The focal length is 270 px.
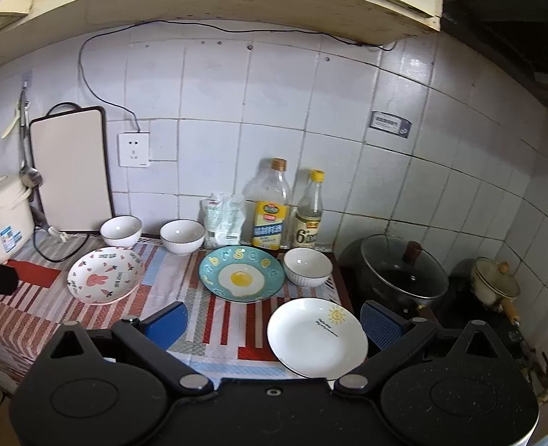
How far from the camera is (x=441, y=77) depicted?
1.617 ft

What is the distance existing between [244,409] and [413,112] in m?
0.672

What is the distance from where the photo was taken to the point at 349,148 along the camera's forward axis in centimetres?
60.0

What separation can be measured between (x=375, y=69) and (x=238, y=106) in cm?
31.2

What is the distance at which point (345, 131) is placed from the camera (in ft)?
1.898

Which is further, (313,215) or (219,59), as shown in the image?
(313,215)

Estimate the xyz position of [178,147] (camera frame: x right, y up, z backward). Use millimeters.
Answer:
(-223, 180, -595)

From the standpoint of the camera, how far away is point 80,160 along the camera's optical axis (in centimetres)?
57.0

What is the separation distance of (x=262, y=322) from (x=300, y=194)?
31.7 centimetres

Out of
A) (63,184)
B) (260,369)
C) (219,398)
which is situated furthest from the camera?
(63,184)

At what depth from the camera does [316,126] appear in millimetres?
573

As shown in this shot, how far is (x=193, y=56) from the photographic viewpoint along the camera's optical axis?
1.581ft

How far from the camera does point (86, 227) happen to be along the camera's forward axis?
0.675 m

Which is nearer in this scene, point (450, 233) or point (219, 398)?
point (219, 398)

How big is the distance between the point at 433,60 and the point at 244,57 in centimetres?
43.2

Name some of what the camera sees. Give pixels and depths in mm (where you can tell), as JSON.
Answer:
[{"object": "small pot", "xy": [495, 283]}, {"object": "white sun plate", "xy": [316, 338], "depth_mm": 494}, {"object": "pink rabbit plate", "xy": [105, 275], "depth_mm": 545}, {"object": "black lidded pot", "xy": [403, 272], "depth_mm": 609}, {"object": "teal egg plate", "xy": [242, 279], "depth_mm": 627}]

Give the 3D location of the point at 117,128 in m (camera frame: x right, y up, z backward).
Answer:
(-0.379, 0.238, -0.558)

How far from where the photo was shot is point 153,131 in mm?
571
